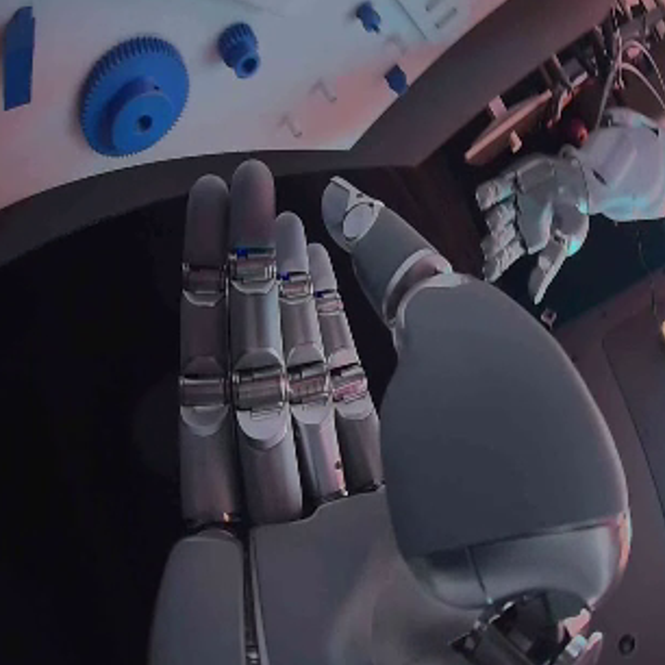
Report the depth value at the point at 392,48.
23.1cm or so.
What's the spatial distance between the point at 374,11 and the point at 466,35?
Just about 18.8cm.
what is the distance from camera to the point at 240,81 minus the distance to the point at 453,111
Depth difference is -34.0cm.
